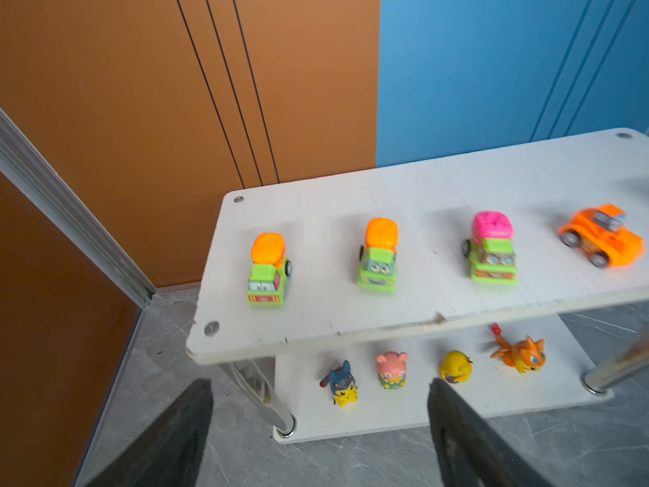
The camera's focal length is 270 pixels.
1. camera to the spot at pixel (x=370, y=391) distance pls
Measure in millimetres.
Somewhere near 436 millimetres.
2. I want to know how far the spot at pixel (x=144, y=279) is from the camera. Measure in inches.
Roughly 27.7 inches.
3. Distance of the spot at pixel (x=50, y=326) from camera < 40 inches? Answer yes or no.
Yes
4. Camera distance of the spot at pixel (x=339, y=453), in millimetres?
Looks like 443 millimetres.
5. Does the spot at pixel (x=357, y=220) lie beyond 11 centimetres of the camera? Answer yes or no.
Yes
